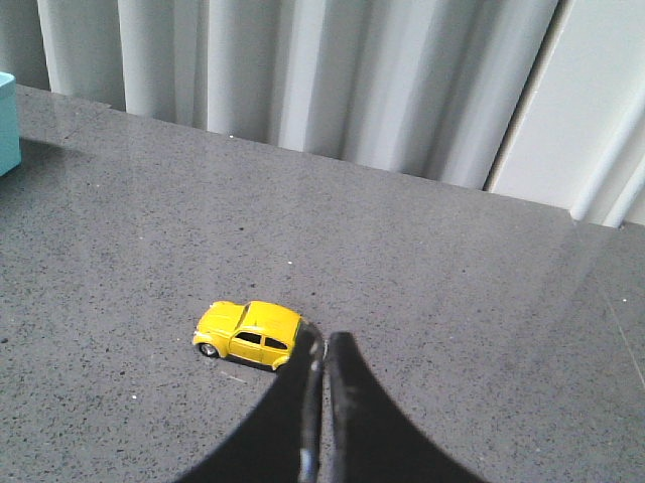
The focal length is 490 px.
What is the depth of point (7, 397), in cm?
35.1
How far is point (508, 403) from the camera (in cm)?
41.9
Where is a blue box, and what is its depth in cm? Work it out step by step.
Position in the image: (10, 136)
Endpoints: (10, 74), (10, 168)
Size in pixels = 168 - 74 = 94 px
True size ≈ 10.4 cm
Depth = focal length * true size / size in pixels = 490 * 10.4 / 94 = 54.2 cm
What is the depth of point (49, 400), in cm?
35.5
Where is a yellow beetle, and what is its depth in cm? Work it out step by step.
Position in the image: (256, 331)
Endpoints: (243, 358), (255, 301)
Size in pixels = sqrt((255 - 243)^2 + (358 - 301)^2) = 58 px
True size ≈ 4.7 cm
Depth = focal length * true size / size in pixels = 490 * 4.7 / 58 = 39.7 cm
